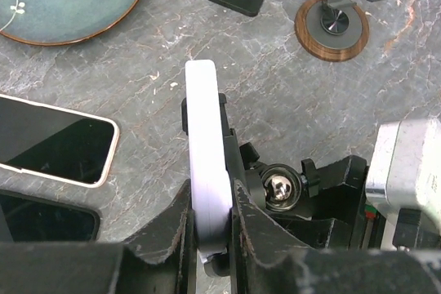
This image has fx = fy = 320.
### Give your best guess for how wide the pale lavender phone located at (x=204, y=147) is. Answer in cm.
1.2

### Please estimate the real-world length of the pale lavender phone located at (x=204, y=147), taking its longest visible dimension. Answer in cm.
7.6

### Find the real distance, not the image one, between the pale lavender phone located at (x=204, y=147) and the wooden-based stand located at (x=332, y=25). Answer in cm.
34.3

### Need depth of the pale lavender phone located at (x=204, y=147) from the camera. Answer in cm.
11.3

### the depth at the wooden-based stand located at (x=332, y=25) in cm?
38.6

